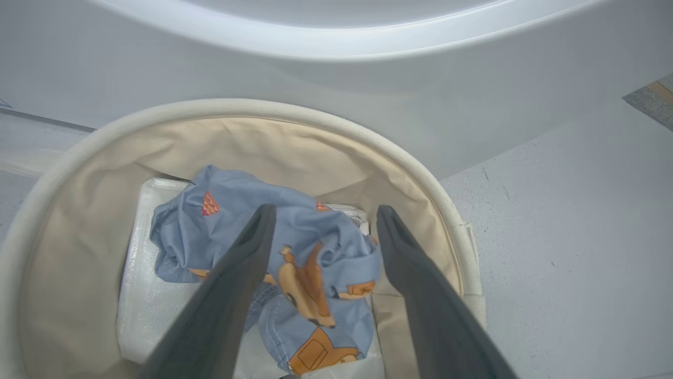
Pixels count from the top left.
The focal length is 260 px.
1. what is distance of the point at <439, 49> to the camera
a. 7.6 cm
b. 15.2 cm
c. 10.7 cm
b
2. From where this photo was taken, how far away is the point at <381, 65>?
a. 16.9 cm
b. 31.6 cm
a
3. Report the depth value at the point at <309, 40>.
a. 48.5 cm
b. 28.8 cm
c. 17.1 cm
c
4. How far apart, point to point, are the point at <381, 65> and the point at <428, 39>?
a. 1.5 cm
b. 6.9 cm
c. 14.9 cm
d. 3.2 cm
d
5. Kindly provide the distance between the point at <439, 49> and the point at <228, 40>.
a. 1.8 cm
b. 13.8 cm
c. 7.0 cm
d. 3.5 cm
b
